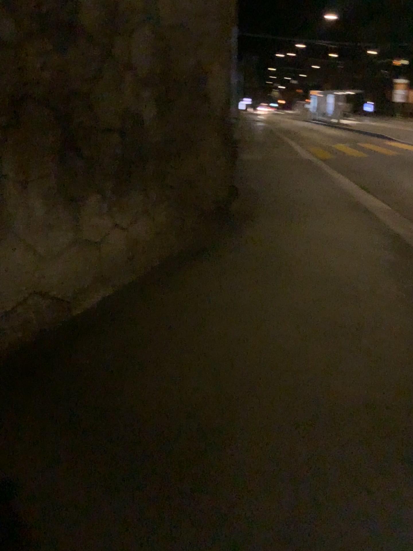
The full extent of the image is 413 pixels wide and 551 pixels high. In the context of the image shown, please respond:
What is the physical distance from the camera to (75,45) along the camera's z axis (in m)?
2.86

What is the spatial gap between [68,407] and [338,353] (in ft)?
5.28

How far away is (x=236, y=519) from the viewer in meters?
1.67

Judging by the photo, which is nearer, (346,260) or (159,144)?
(159,144)

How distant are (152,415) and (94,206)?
64.1 inches

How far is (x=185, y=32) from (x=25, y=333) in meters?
3.11

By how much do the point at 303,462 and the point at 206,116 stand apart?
11.9 ft

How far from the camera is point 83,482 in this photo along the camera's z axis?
1.81 meters

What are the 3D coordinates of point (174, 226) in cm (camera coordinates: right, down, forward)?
(-31, -43, 450)

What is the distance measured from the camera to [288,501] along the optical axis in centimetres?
175

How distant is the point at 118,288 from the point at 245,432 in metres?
1.90

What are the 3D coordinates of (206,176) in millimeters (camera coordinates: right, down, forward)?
(10, -995, 4879)

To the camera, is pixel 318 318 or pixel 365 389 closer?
pixel 365 389

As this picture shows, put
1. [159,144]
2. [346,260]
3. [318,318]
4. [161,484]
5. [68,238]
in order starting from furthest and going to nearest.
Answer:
[346,260] > [159,144] > [318,318] > [68,238] > [161,484]

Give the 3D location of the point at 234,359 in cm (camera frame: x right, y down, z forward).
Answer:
(17, 54, 272)

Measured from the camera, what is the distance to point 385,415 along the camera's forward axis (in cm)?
228

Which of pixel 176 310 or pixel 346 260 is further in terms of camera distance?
pixel 346 260

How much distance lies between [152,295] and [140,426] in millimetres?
1554

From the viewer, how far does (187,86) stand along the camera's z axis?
171 inches

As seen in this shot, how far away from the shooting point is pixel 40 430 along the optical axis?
2.09 m

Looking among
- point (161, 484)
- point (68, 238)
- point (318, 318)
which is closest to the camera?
point (161, 484)

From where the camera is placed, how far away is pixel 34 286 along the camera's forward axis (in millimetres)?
2795

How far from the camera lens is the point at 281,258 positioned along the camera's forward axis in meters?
4.52
